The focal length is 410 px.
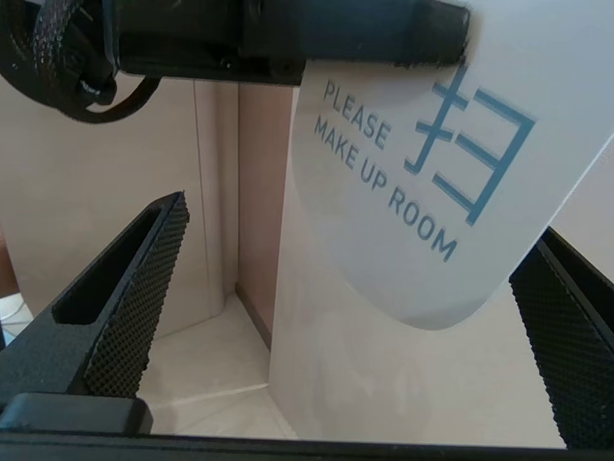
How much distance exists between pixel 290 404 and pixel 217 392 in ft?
0.71

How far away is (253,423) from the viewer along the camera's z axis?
3.168 ft

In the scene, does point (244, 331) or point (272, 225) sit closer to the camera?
point (272, 225)

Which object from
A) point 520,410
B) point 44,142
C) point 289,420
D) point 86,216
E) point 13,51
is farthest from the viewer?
point 289,420

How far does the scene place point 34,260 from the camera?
30.99 inches

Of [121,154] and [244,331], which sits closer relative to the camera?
[121,154]

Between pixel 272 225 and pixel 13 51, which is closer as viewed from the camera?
pixel 13 51

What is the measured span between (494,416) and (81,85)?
0.42 m

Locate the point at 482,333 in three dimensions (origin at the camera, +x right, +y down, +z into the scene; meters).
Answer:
(0.155, 0.091, 0.362)

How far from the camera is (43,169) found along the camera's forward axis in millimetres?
698

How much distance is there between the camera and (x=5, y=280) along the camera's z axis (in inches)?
31.58

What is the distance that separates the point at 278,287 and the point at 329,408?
9.11 inches

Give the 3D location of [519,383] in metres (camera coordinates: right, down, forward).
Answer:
(0.179, 0.129, 0.343)

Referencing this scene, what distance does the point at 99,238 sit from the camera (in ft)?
2.73

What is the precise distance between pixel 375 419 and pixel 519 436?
0.26 metres

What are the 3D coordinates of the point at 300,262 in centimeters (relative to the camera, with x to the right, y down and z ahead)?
(-1.0, 4.9, 64.1)

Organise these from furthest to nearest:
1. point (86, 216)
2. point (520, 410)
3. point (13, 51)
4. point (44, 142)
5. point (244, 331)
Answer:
point (244, 331)
point (86, 216)
point (44, 142)
point (520, 410)
point (13, 51)

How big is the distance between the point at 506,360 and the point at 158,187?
2.312 feet

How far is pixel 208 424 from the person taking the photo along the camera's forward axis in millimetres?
958

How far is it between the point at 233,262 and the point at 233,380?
12.40 inches

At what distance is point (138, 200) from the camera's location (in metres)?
0.82

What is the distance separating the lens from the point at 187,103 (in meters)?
0.77

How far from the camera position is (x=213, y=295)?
113.0 centimetres
